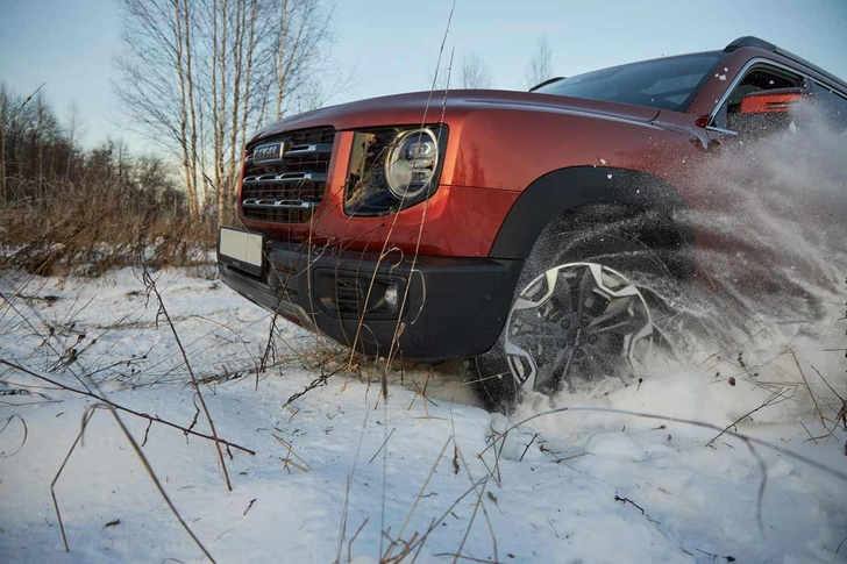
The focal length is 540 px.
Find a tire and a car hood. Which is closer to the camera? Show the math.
Tire: at (583, 305), depth ≈ 165.2 cm
Car hood: at (450, 107), depth ≈ 141.5 cm
Compare the depths: 141.5 < 165.2
Answer: car hood
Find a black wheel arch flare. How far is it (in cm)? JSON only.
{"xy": [582, 194], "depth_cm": 150.4}
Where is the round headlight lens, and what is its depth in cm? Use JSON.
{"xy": [412, 163], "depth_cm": 143.2}
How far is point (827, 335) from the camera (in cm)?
196.6
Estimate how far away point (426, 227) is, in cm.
137.7
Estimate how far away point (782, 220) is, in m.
1.896
